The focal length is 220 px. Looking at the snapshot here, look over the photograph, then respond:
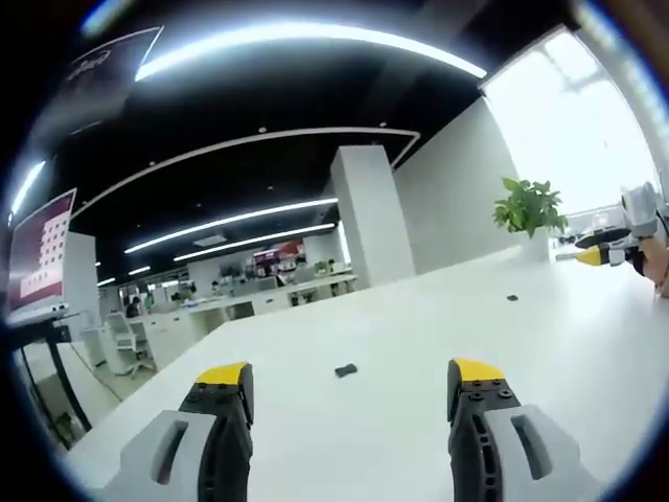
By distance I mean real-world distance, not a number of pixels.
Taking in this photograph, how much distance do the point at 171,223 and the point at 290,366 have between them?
476.9cm

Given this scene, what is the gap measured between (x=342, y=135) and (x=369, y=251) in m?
1.627

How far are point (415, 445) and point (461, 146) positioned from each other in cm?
308.6

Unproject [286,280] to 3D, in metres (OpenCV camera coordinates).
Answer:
(-1.156, 0.359, 4.323)

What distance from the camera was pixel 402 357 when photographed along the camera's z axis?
29.7cm

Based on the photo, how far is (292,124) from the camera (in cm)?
219.7

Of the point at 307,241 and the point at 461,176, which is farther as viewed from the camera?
the point at 307,241

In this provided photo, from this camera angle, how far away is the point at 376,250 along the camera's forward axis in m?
2.858

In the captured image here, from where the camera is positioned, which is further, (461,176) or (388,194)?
(388,194)

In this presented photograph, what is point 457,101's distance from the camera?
1.972 metres

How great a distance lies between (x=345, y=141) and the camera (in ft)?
9.180

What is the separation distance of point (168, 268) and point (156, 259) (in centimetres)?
48.3

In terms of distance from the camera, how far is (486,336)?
0.890ft

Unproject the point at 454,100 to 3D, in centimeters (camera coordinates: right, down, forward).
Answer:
(136.4, -201.7, 195.7)

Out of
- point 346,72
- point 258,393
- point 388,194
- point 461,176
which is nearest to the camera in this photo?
point 258,393

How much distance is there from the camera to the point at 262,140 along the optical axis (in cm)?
232.8

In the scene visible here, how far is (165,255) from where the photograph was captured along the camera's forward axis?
14.024 ft
